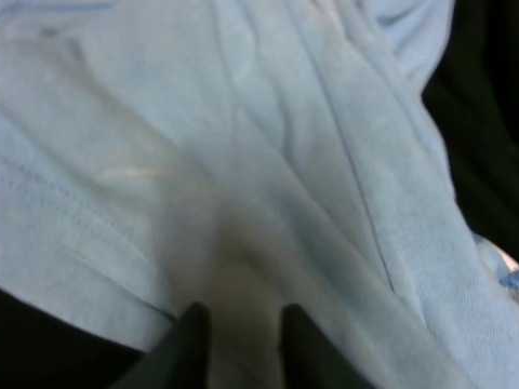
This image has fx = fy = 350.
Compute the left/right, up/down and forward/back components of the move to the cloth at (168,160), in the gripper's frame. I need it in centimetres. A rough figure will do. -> left 3 cm, up 3 cm and forward 5 cm
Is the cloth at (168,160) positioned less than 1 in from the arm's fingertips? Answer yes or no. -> no
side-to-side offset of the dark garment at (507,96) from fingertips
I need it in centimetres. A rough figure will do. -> right 11 cm
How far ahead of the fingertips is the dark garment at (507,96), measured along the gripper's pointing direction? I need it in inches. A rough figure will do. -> 3 in
